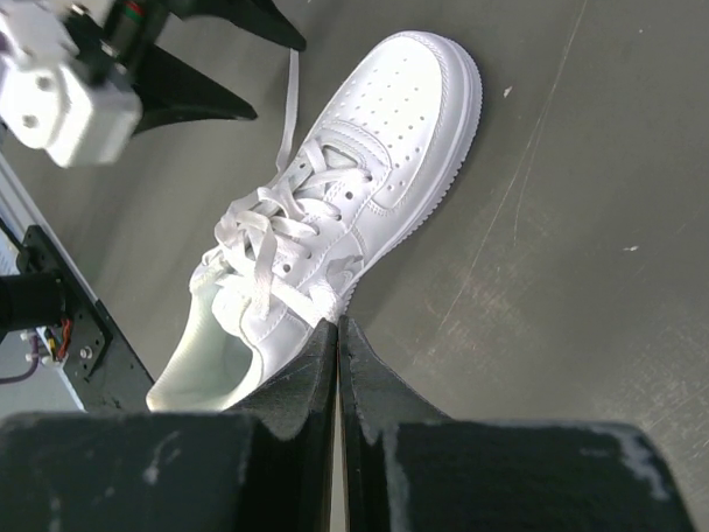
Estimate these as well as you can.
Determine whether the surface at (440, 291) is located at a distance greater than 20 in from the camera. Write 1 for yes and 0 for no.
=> 0
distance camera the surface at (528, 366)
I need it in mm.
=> 276
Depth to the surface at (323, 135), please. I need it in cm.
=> 26.1
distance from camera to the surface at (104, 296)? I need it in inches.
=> 19.6
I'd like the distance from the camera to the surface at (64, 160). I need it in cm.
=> 18.8
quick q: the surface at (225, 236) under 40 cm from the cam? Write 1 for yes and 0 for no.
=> 1
